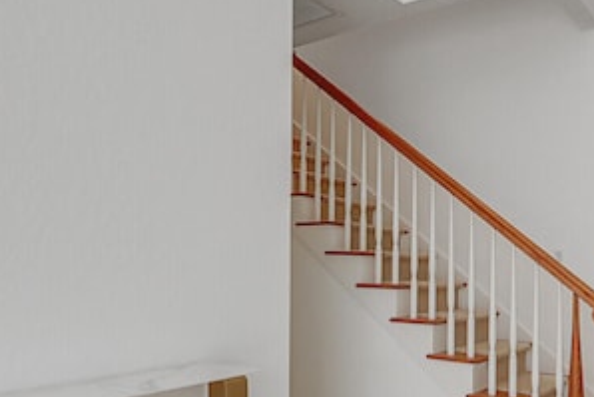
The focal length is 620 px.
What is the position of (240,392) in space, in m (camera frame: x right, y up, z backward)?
(-0.20, -0.70, -2.18)

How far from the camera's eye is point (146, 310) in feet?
7.25

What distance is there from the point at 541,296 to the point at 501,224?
992mm

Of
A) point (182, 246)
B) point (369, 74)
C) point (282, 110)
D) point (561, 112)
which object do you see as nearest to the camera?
point (182, 246)

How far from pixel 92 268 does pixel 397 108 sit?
337cm

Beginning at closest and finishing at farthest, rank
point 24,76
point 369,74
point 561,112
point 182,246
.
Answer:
1. point 24,76
2. point 182,246
3. point 561,112
4. point 369,74

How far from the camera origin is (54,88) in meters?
2.01

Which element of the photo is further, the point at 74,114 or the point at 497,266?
the point at 497,266

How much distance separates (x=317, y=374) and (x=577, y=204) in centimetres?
205

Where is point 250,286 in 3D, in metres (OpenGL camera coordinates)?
(-0.19, -0.38, -2.64)

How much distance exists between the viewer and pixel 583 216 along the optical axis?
3.94 metres

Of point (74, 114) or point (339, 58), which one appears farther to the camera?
point (339, 58)

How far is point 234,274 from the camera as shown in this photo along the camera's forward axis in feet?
8.42

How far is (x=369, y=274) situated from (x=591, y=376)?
1662 millimetres

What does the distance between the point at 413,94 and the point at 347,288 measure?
1838mm

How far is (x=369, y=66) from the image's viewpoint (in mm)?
5173

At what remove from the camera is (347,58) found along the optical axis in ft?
17.5

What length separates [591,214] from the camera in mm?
3896

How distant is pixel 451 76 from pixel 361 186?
4.21 feet

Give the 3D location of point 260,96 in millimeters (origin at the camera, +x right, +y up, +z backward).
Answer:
(-151, 434, -2753)

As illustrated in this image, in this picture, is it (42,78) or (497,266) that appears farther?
(497,266)

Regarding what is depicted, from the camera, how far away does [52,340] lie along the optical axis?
1.94 metres

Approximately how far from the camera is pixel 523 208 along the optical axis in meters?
4.23
